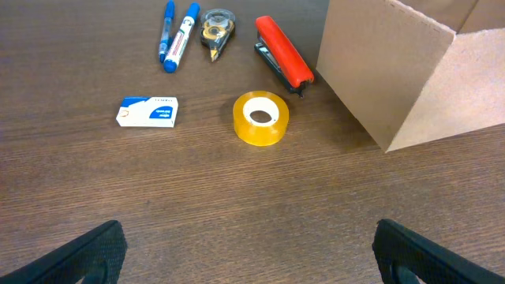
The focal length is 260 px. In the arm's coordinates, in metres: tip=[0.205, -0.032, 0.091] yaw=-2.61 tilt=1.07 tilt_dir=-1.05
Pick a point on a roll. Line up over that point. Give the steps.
Roll: pixel (260, 133)
Spot straight below the gripper: (246, 275)
Error right in the image ≈ 0.010 m
Error up in the image ≈ 0.116 m
Image right, in the arm's axes = (cos(yaw), sin(yaw)) = (cos(-2.61), sin(-2.61)) = (-0.862, -0.507)
Image up, in the arm's axes = (-sin(yaw), cos(yaw)) = (0.507, -0.862)
Move = error right × image right + error up × image up = 0.010 × (-0.862, -0.507) + 0.116 × (0.507, -0.862) = (0.050, -0.105) m
Target = tip + move = (0.205, -0.032) + (0.050, -0.105) = (0.255, -0.137) m
Length of the move = √(0.050² + (-0.105)²) = 0.116 m
Lined up already (within 0.02 m)? 0.116 ≥ 0.02, so no
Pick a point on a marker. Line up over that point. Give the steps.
Marker: pixel (176, 50)
Spot straight below the gripper: (246, 275)
Error right in the image ≈ -0.087 m
Error up in the image ≈ 0.231 m
Image right, in the arm's axes = (cos(yaw), sin(yaw)) = (cos(-2.61), sin(-2.61)) = (-0.862, -0.507)
Image up, in the arm's axes = (-sin(yaw), cos(yaw)) = (0.507, -0.862)
Move = error right × image right + error up × image up = -0.087 × (-0.862, -0.507) + 0.231 × (0.507, -0.862) = (0.192, -0.155) m
Target = tip + move = (0.205, -0.032) + (0.192, -0.155) = (0.397, -0.187) m
Length of the move = √(0.192² + (-0.155)²) = 0.247 m
Lined up already (within 0.02 m)? 0.247 ≥ 0.02, so no
